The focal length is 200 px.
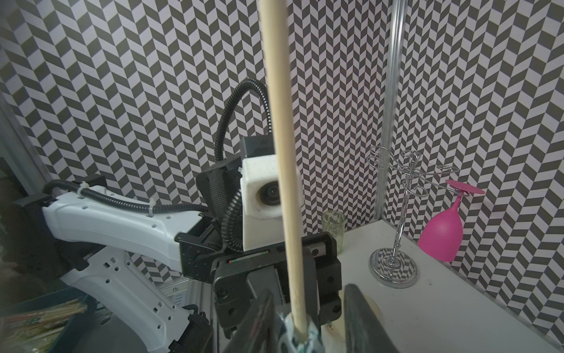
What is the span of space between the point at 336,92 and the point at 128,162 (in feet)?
2.127

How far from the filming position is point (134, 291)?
0.327 m

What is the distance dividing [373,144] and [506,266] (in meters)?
0.504

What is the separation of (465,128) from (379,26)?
399mm

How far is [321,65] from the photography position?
2.029 feet

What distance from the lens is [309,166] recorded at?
28.68 inches

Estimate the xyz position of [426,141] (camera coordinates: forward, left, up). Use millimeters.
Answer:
(623, -415, 124)

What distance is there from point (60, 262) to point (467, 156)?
2.755 ft

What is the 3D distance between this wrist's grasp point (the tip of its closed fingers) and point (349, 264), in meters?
0.657

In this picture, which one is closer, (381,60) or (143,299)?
(143,299)

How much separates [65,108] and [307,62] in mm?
610

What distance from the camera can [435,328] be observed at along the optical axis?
0.496 metres

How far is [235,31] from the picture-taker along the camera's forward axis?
1.672 feet

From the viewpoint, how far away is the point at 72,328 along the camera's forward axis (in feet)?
1.602

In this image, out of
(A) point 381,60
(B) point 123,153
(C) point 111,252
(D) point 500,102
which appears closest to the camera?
(C) point 111,252

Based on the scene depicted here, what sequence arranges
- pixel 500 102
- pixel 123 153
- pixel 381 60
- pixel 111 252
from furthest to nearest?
pixel 381 60
pixel 123 153
pixel 500 102
pixel 111 252

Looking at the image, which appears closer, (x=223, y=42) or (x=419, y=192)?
(x=223, y=42)

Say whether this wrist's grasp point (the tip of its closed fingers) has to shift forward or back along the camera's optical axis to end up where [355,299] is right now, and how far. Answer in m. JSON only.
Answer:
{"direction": "back", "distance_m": 0.024}

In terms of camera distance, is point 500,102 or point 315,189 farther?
point 315,189

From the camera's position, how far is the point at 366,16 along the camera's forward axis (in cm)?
61.3

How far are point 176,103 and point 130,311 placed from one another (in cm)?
44.0

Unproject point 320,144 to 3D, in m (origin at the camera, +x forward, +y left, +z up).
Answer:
(0.715, -0.095, 0.132)

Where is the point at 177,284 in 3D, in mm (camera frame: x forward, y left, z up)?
(659, 395, -313)

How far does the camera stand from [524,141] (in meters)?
0.416

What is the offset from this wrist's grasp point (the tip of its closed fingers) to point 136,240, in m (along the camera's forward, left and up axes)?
(0.155, 0.203, -0.016)

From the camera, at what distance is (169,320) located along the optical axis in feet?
1.173

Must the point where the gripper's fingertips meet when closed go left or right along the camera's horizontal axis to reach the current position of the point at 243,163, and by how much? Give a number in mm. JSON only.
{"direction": "left", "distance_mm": 30}
